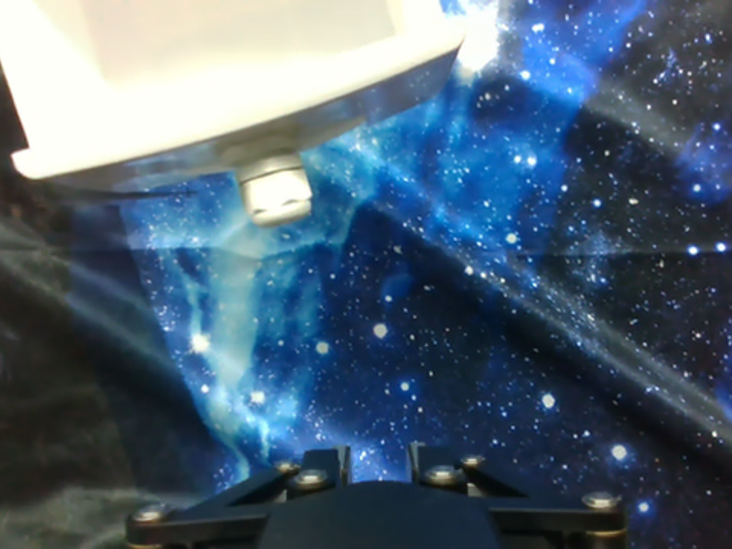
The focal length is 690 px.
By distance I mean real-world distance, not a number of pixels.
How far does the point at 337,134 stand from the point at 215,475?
0.25 m

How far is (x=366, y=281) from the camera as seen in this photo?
1.435 ft

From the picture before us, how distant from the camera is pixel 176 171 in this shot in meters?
0.28

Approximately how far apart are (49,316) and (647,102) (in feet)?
1.31

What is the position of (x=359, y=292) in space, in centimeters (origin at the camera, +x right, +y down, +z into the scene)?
(-0.4, 1.1, 43.8)

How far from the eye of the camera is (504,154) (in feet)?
1.42

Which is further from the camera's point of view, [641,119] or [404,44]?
[641,119]

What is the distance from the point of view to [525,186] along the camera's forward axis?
0.43 meters

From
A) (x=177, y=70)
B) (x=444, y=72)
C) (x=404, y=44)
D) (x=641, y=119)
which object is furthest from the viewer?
(x=641, y=119)

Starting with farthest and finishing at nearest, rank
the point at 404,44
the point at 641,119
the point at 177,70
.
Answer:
1. the point at 641,119
2. the point at 177,70
3. the point at 404,44

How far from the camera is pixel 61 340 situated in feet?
1.44

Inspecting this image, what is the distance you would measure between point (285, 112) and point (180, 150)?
0.04 meters

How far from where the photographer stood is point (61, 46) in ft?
0.95

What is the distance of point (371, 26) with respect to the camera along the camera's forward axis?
33.1 cm

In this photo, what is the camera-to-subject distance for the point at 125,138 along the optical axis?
246mm

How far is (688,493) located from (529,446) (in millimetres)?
106

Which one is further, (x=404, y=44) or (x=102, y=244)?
(x=102, y=244)

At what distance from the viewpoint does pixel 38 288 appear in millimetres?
438

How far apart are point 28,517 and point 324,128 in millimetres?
329

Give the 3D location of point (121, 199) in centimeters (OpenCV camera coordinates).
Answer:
(-15.2, -4.7, 43.6)

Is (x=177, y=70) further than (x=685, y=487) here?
No

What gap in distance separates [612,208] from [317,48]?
0.22m

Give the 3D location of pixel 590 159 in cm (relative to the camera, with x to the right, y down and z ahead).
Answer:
(14.2, -7.3, 43.1)
